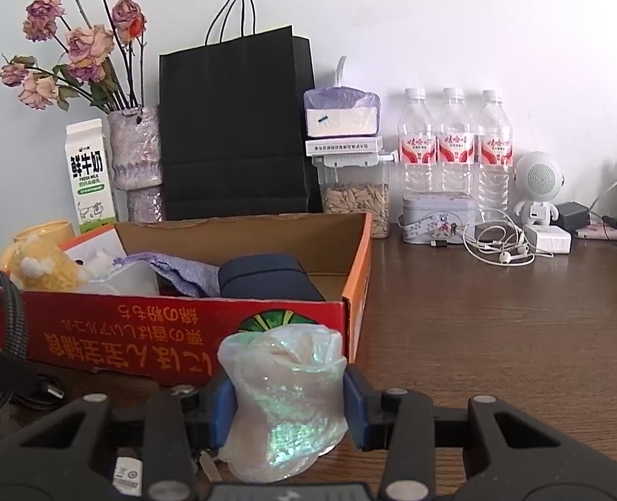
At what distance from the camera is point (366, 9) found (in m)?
0.602

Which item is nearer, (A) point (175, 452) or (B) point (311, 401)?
(A) point (175, 452)

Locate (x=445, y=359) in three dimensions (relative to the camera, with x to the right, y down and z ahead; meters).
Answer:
(0.101, 0.079, 0.278)

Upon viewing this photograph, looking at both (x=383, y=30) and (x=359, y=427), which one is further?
(x=383, y=30)

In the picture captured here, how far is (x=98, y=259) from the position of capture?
381mm

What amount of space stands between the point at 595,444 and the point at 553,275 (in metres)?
0.287

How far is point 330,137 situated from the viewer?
0.553m

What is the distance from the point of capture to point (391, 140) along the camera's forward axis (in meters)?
0.657

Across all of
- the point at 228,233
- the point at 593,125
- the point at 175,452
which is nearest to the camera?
the point at 175,452

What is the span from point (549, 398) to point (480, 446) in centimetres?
20.1

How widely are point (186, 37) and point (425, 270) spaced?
61.9 centimetres

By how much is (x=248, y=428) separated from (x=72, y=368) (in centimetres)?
24.2

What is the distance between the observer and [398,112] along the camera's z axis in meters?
0.643

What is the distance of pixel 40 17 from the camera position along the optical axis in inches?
19.10

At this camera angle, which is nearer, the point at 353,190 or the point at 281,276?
the point at 281,276

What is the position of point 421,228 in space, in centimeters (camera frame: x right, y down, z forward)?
(15.7, -3.1, 55.2)

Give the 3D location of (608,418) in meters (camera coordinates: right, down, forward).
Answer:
(0.191, 0.101, 0.187)

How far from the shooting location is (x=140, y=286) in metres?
0.308

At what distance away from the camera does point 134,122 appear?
639 millimetres

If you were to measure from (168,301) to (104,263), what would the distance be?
0.643 feet

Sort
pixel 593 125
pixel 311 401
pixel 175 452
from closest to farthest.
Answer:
1. pixel 175 452
2. pixel 311 401
3. pixel 593 125

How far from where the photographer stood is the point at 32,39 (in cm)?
56.3

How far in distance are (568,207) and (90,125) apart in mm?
852
